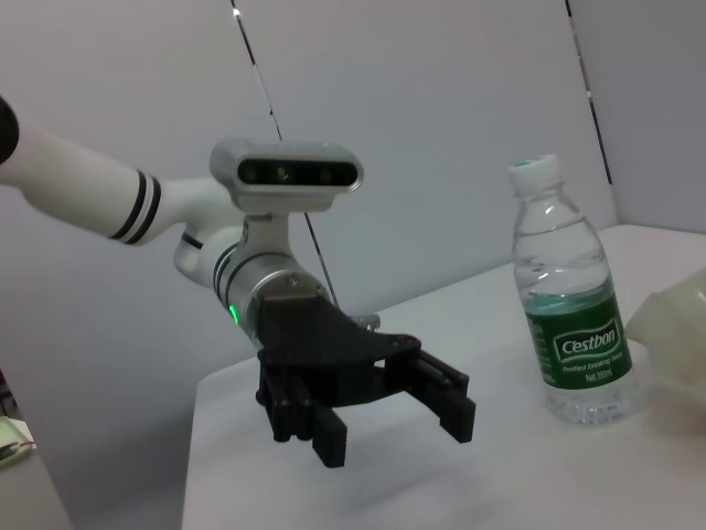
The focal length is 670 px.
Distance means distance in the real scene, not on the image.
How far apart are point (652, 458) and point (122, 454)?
2.126 ft

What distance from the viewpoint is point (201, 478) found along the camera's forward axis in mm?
559

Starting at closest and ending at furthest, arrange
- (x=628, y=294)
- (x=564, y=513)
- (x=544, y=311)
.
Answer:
(x=564, y=513), (x=544, y=311), (x=628, y=294)

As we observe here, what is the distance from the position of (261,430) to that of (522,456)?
26.3 centimetres

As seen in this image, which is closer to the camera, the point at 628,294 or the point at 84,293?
the point at 628,294

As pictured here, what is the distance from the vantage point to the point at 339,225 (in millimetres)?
849

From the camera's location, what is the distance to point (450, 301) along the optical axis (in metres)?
0.818

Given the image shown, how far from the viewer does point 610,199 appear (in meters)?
0.916

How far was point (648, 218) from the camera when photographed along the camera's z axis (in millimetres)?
862

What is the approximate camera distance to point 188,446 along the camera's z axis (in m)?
0.845

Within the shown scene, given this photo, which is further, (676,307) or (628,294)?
(628,294)

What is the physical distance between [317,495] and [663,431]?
23.4cm

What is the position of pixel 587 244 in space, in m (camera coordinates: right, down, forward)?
(0.145, -0.014, 0.429)

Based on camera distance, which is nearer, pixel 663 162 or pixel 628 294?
pixel 628 294

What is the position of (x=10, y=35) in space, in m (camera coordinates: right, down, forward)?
(-0.384, -0.253, 0.739)

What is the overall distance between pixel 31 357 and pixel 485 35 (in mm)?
674

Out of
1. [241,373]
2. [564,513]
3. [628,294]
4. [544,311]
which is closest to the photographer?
[564,513]

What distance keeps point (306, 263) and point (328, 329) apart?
1.556 ft

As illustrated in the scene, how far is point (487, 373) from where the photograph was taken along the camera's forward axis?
58.4 centimetres

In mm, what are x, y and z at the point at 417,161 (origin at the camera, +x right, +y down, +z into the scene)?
(73, -134, 855)

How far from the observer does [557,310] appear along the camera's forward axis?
430mm

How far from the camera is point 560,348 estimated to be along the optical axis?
0.438 m

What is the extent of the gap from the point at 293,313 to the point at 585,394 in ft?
0.653
